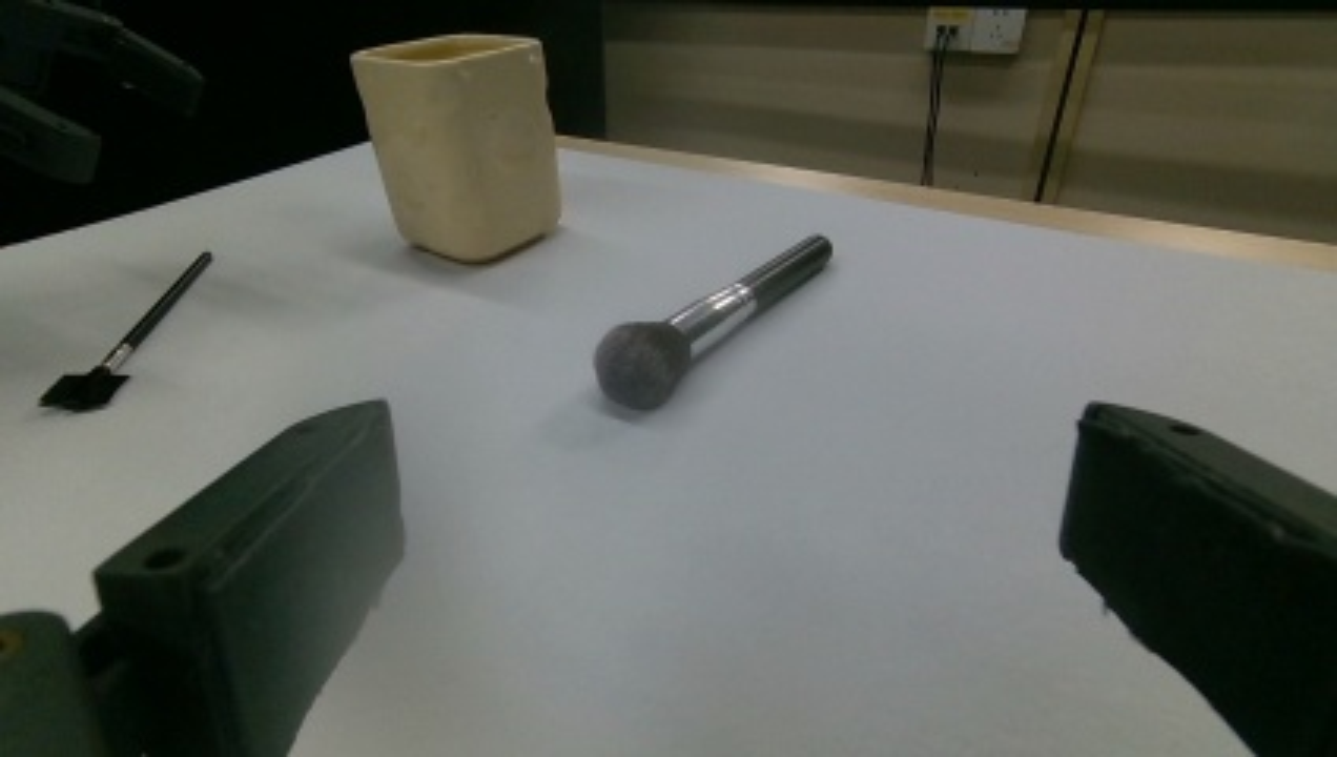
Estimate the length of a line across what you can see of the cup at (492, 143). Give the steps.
Real size ~ 9.7 cm
Opposite edges: (379, 161), (553, 134)
Size in the image = sqrt((553 - 379)**2 + (161 - 134)**2) = 176 px
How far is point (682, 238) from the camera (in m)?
0.405
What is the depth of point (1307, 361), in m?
0.268
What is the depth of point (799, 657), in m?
0.175
